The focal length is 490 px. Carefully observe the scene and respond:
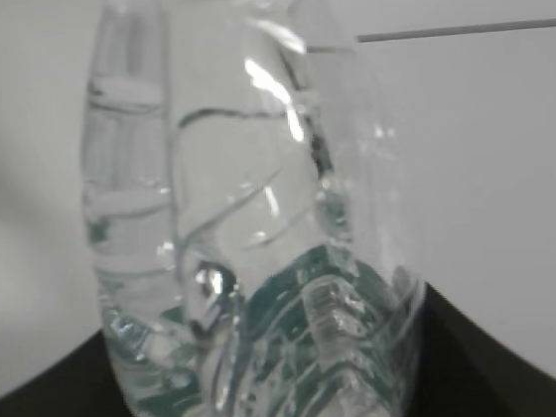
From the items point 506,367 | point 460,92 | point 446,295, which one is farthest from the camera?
point 460,92

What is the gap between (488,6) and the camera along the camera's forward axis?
37.0cm

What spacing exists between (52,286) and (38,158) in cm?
6.4

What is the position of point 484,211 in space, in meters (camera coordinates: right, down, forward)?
(0.136, 0.002, 0.319)

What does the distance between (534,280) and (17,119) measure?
0.964ft

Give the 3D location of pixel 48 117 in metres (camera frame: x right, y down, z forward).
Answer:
(-0.113, -0.045, 0.244)

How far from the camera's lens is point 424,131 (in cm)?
35.6

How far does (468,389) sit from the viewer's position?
7.4 centimetres

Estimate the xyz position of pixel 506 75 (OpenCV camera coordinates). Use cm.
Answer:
(16.5, -9.6, 34.8)

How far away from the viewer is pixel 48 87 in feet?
0.801

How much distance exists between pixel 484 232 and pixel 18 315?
10.57 inches

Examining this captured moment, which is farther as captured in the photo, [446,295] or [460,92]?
[460,92]

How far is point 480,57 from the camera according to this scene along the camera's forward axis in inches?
14.21

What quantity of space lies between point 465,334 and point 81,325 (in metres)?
0.231

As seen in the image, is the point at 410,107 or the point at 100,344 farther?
the point at 410,107

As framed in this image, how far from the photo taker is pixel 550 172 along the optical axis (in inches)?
12.31

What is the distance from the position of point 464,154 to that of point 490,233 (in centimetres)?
6.1

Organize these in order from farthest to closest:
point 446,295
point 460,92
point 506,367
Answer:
1. point 460,92
2. point 446,295
3. point 506,367

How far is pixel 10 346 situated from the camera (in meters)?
0.230

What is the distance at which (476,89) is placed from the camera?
35.3 centimetres

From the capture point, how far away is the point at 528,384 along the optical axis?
0.072 m
